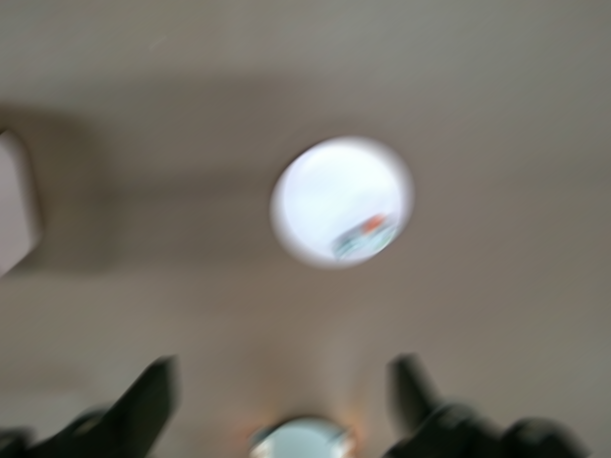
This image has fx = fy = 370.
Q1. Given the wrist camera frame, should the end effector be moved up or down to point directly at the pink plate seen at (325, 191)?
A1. up

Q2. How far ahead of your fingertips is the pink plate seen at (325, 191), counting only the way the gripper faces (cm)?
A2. 37

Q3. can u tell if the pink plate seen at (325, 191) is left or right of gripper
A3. right

